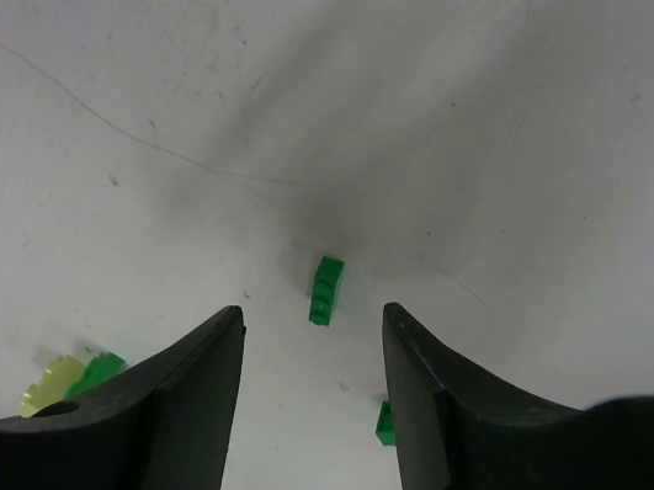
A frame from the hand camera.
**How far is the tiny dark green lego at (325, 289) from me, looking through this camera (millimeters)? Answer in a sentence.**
The estimated depth of the tiny dark green lego at (325, 289) from the camera is 163 millimeters.

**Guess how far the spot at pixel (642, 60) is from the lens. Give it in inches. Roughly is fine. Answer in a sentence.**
The spot at pixel (642, 60) is at a depth of 4 inches.

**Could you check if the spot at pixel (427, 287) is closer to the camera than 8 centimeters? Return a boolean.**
false

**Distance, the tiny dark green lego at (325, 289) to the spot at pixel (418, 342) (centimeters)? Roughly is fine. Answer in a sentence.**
The straight-line distance between the tiny dark green lego at (325, 289) and the spot at pixel (418, 342) is 6 centimeters.

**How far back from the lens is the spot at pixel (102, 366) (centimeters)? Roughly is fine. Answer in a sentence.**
The spot at pixel (102, 366) appears at a camera distance of 25 centimeters.

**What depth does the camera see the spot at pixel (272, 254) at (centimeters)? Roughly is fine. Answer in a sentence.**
From where the picture was taken, the spot at pixel (272, 254) is about 17 centimeters away.

